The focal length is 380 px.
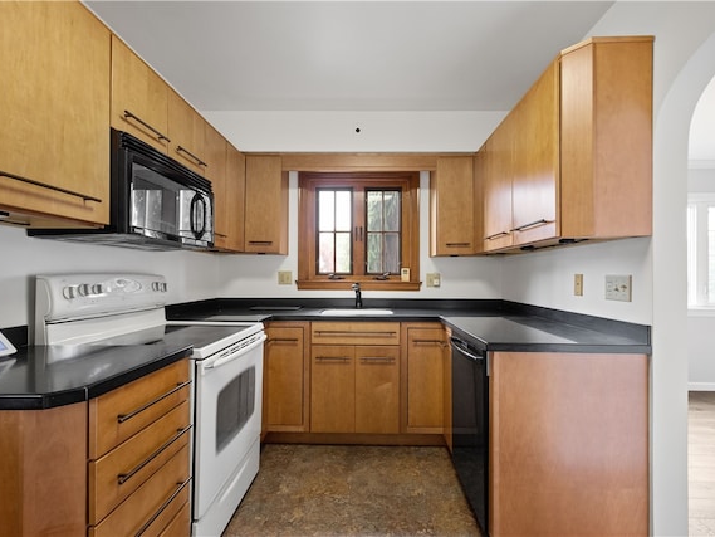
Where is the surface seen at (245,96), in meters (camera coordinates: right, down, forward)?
(-0.82, -1.27, 2.78)

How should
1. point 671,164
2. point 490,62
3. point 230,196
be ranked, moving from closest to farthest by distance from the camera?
1. point 671,164
2. point 490,62
3. point 230,196

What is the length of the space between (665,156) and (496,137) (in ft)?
3.31

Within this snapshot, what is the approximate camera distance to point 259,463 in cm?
234

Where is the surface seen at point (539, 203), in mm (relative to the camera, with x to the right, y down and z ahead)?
(831, -297, 1693)

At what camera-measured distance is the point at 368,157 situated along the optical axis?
293 cm

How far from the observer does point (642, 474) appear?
1.48 metres

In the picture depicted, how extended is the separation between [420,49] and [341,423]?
2397 millimetres

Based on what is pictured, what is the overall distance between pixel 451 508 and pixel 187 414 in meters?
1.40

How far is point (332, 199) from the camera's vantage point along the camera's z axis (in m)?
3.29

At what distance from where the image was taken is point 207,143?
2.32 metres

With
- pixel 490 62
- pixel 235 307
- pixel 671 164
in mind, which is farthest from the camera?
pixel 235 307

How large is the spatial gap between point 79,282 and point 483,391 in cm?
179

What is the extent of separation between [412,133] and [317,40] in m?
1.16

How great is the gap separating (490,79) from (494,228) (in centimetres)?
101

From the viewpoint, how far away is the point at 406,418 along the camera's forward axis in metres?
2.60

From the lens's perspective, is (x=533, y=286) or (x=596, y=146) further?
(x=533, y=286)

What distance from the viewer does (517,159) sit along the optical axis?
1.97 metres

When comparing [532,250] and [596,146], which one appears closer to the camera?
[596,146]

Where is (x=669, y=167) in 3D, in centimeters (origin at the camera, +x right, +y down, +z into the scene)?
(122, -39, 144)

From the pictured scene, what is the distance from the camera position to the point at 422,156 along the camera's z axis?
291 centimetres

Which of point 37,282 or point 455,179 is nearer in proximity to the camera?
point 37,282

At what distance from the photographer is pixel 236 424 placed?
1.92 metres
